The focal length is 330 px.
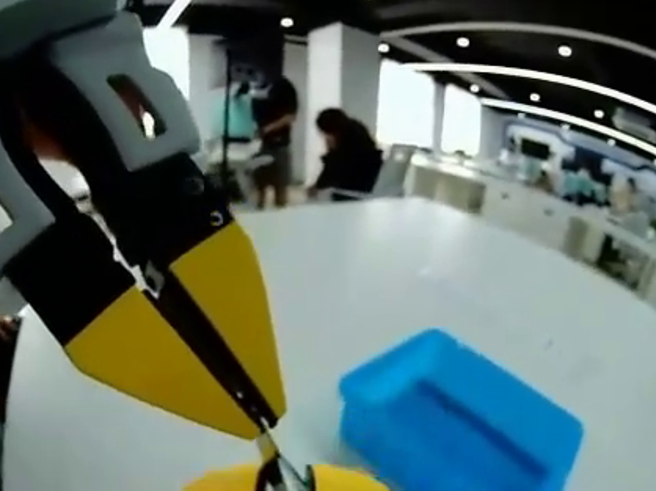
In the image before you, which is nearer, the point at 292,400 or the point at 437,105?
the point at 292,400

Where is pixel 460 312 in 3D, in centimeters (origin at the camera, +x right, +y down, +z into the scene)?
(18.3, 8.6, 42.2)

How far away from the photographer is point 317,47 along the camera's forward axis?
3.270 meters

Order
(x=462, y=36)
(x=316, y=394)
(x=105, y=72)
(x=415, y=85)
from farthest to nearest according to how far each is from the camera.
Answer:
(x=415, y=85) → (x=462, y=36) → (x=316, y=394) → (x=105, y=72)

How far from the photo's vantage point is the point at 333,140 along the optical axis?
1.787 metres

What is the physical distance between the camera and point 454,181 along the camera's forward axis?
2.791 meters

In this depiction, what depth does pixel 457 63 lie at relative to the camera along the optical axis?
12.574 ft

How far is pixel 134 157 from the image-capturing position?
6.8 cm

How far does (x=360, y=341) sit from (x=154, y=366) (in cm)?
30.5

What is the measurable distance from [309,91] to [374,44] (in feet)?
3.093

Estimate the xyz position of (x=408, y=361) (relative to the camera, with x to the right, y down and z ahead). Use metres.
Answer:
(0.073, 0.100, 0.275)

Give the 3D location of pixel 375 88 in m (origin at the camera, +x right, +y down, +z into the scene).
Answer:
(0.579, -1.790, 3.467)

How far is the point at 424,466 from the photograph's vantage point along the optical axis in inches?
6.38

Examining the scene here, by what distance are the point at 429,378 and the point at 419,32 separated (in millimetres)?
3958

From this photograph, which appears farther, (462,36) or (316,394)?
(462,36)

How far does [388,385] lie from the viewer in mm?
263

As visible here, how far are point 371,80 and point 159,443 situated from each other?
384.1cm

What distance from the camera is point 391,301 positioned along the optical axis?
1.422 ft

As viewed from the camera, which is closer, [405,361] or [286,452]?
[286,452]

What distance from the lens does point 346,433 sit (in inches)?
8.54

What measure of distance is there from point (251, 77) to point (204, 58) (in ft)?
6.290

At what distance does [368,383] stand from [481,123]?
18.711 feet

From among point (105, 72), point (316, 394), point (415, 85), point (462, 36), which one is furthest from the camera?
point (415, 85)
